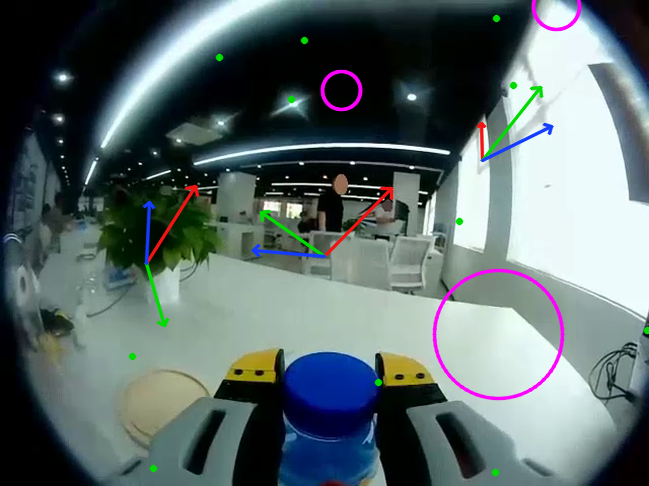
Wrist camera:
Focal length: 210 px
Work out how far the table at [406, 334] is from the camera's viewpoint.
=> 0.51 metres
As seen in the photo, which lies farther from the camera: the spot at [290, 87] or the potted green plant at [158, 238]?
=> the spot at [290, 87]
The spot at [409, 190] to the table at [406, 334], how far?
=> 4.98 metres
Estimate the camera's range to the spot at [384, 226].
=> 3.92 metres
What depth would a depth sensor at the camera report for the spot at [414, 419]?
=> 0.05 metres
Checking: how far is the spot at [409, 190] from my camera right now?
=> 4.89 metres
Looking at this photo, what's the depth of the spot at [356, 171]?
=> 5.11 metres
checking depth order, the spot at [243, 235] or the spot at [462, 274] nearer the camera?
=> the spot at [462, 274]
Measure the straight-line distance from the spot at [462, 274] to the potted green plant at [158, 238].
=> 3.45 metres
